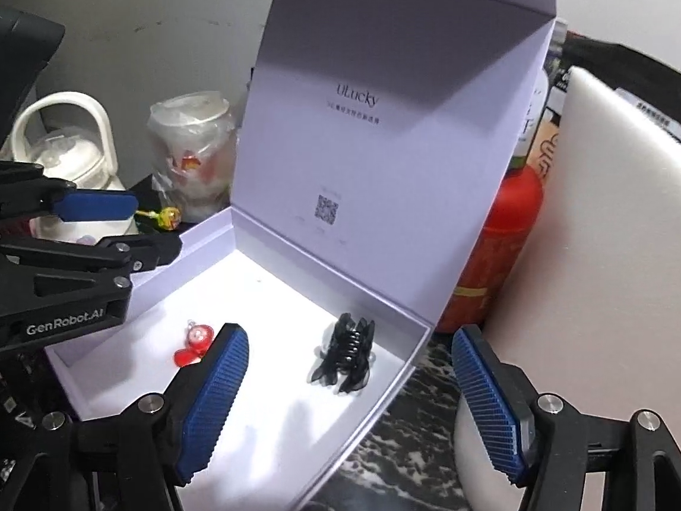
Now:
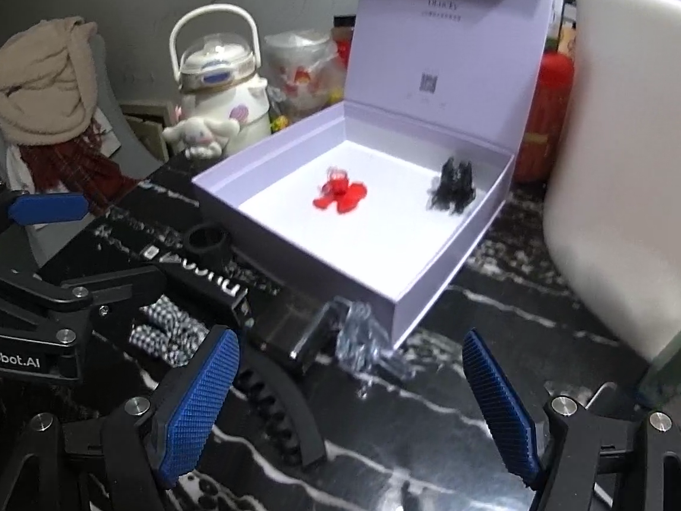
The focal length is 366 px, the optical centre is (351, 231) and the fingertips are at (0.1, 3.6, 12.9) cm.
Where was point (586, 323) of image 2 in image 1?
out of view
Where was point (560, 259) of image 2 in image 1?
[466, 468]
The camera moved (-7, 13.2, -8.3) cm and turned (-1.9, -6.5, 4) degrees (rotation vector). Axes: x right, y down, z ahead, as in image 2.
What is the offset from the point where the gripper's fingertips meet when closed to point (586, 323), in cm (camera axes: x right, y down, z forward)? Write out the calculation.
Same point in image 1: out of view, so can't triangulate
Depth ≈ 24.8 cm
Right of the camera ≈ 19.2 cm
Down from the camera ≈ 7.5 cm
Offset = (right, down, depth) - fingertips = (19.2, 7.5, 24.8) - (0.1, 3.6, 12.9) = (19.1, 3.9, 11.9) cm
Is that point where the fingertips would close? no
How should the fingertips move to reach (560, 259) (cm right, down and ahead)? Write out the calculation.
Same point in image 1: (466, 468)
Lens distortion: too large to triangulate
Depth ≈ 28.9 cm
Right of the camera ≈ 18.7 cm
Down from the camera ≈ 2.5 cm
Offset = (right, down, depth) - fingertips = (18.7, 2.5, 28.9) - (0.1, 3.6, 12.9) = (18.6, -1.1, 16.0) cm
Is that point where the fingertips would close? no
